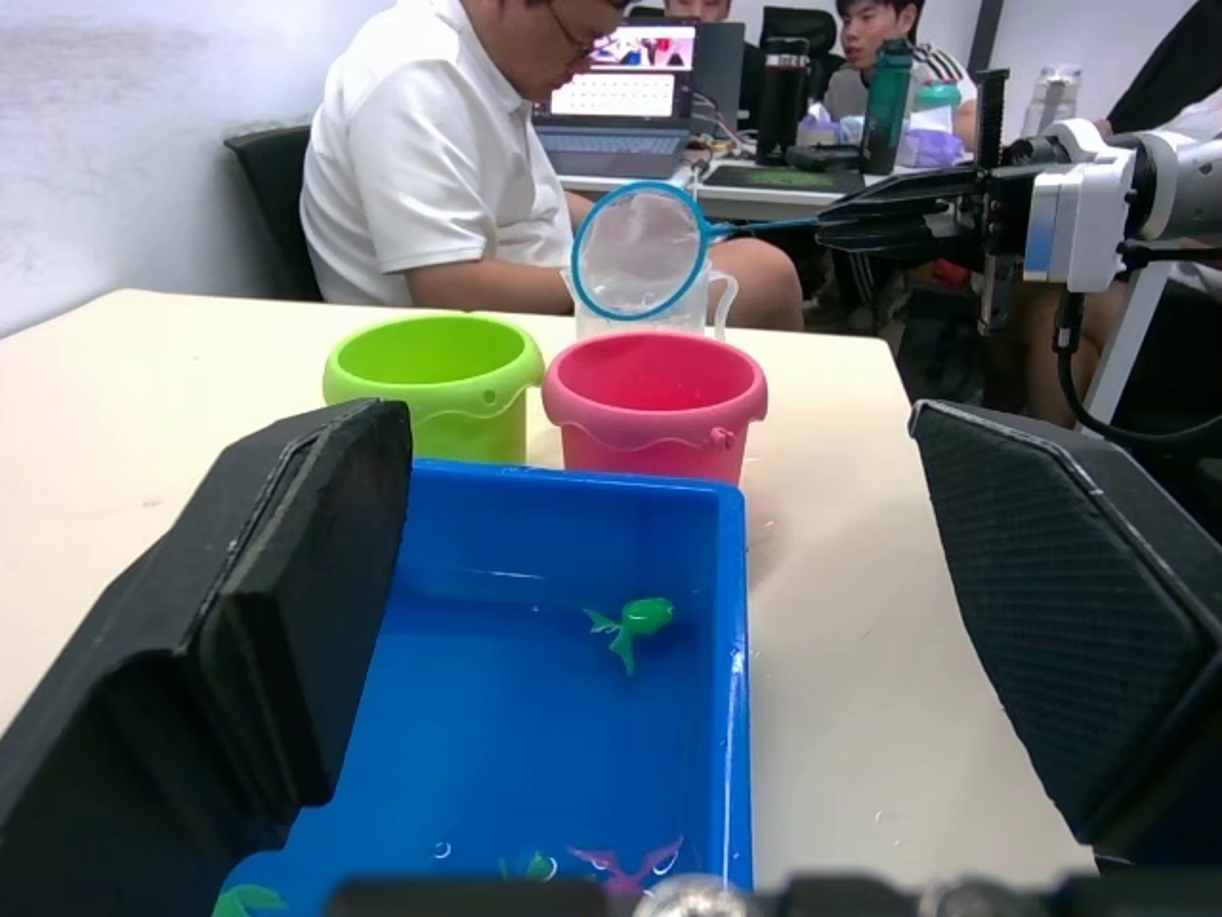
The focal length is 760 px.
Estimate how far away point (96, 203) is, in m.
0.763
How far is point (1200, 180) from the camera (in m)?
0.316
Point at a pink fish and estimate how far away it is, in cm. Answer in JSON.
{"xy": [604, 860], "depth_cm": 23.9}
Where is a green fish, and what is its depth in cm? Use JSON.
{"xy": [642, 616], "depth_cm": 31.9}
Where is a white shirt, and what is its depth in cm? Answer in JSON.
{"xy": [430, 170], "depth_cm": 87.3}
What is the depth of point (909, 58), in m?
1.236
